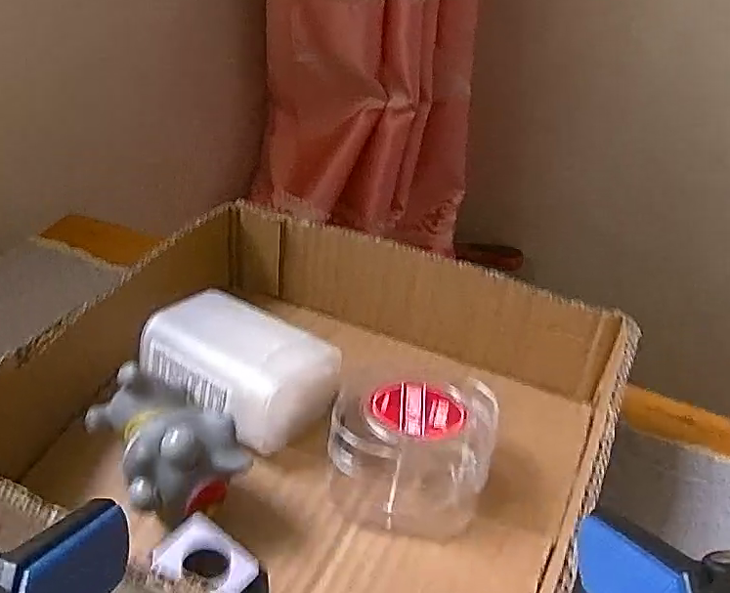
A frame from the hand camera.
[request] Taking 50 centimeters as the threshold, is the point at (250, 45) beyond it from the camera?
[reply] Yep.
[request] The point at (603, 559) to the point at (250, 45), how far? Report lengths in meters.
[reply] 0.816 meters.
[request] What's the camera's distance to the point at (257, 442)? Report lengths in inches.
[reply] 13.2 inches.
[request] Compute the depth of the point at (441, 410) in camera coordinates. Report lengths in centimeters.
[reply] 32.5 centimeters.
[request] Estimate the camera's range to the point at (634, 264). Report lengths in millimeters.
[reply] 1067 millimeters.
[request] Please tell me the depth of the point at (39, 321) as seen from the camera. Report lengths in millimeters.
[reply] 436 millimeters.
